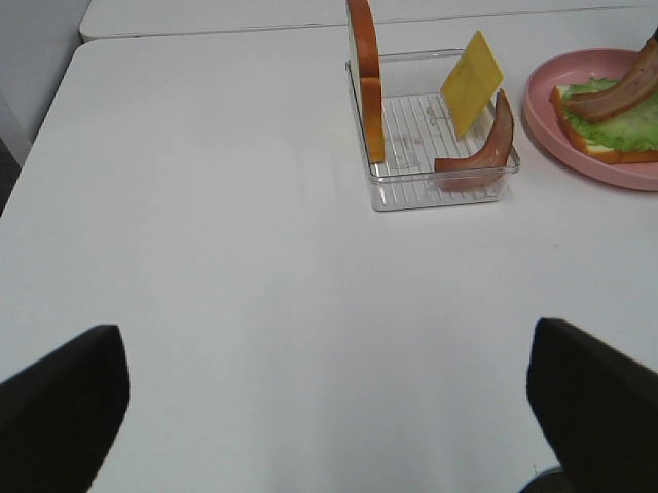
Estimate the distance that separates the spot at (616,125) and the spot at (299,428). [cm] A rough figure will do. Don't use digits.
forty-one centimetres

Is the spot at (262,393) farther from the camera than the spot at (616,125)?
no

State how much farther from the camera the spot at (596,101) is than the spot at (610,468). [cm] A rough figure will do. Don't use digits.
forty-two centimetres

What distance separates the spot at (299,428) from the camera (cm)? A rough figure will do. Don't use digits.
thirty-five centimetres

What's the distance from my viewpoint to the spot at (158,442) (cm)? A rough figure will do. Don't use digits.
thirty-five centimetres

